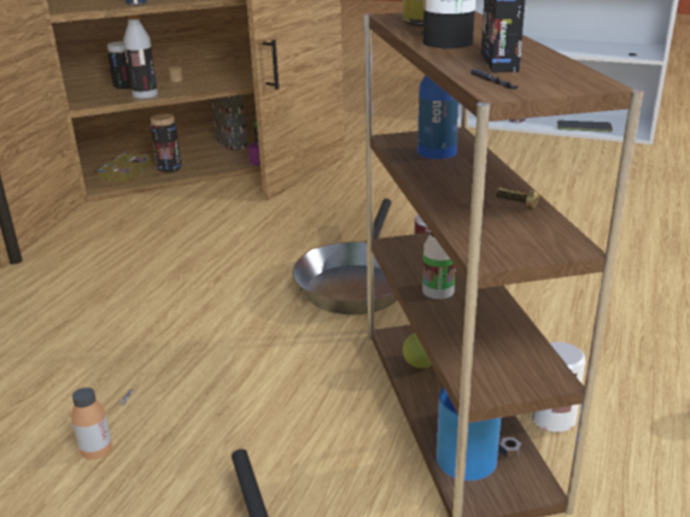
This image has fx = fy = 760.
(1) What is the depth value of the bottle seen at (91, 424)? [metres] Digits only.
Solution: 1.07
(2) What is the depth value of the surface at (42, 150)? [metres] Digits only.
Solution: 1.72
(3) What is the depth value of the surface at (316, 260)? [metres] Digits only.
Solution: 1.56
